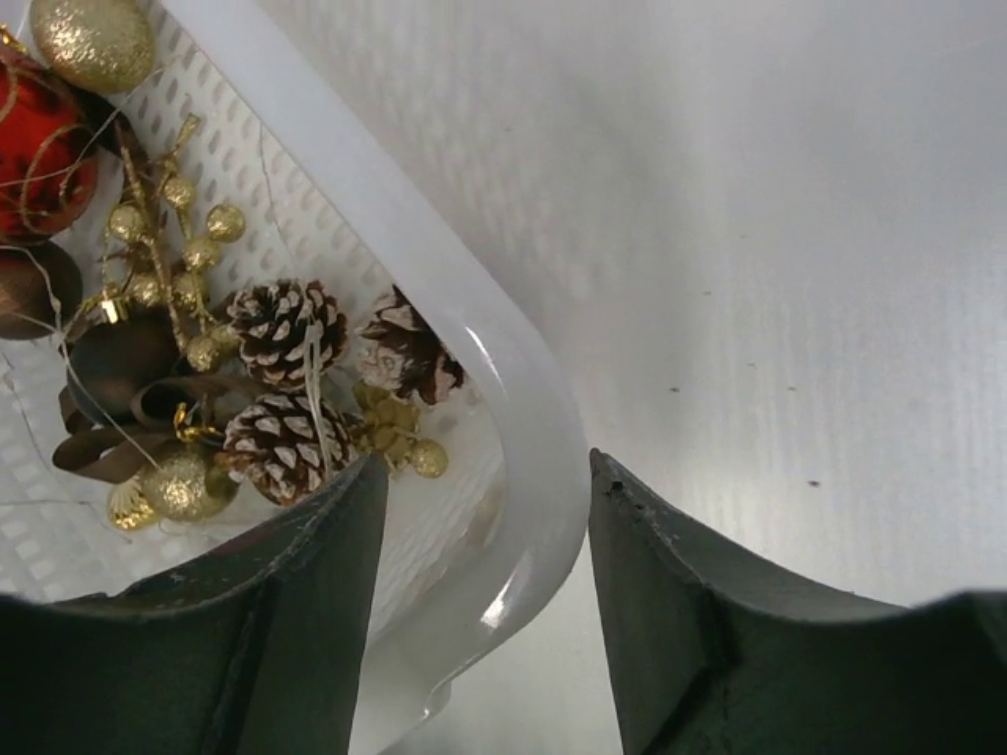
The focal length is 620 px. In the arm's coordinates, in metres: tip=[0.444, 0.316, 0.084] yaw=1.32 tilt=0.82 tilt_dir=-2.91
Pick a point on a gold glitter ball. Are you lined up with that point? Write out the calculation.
Gold glitter ball: pixel (96, 43)
Spot straight below the gripper: (571, 417)
Gap right in the picture ≈ -0.161 m
Gap up in the picture ≈ 0.124 m
Picture right, in the arm's axes = (cos(yaw), sin(yaw)) = (cos(1.32), sin(1.32)) = (0.248, 0.969)
Picture up, in the arm's axes = (-sin(yaw), cos(yaw)) = (-0.969, 0.248)
Move = gap right × picture right + gap up × picture up = -0.161 × (0.248, 0.969) + 0.124 × (-0.969, 0.248) = (-0.160, -0.125) m
Target = tip + move = (0.444, 0.316) + (-0.160, -0.125) = (0.284, 0.191) m
Distance to move = √((-0.160)² + (-0.125)²) = 0.203 m
Lined up (within 0.02 m)? 0.203 ≥ 0.02, so no
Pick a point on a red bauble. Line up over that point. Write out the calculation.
Red bauble: pixel (47, 150)
Spot straight below the gripper: (571, 417)
Gap right in the picture ≈ -0.181 m
Gap up in the picture ≈ 0.089 m
Picture right, in the arm's axes = (cos(yaw), sin(yaw)) = (cos(1.32), sin(1.32)) = (0.248, 0.969)
Picture up, in the arm's axes = (-sin(yaw), cos(yaw)) = (-0.969, 0.248)
Move = gap right × picture right + gap up × picture up = -0.181 × (0.248, 0.969) + 0.089 × (-0.969, 0.248) = (-0.131, -0.153) m
Target = tip + move = (0.444, 0.316) + (-0.131, -0.153) = (0.313, 0.163) m
Distance to move = √((-0.131)² + (-0.153)²) = 0.201 m
Lined up already (within 0.02 m)? 0.201 ≥ 0.02, so no
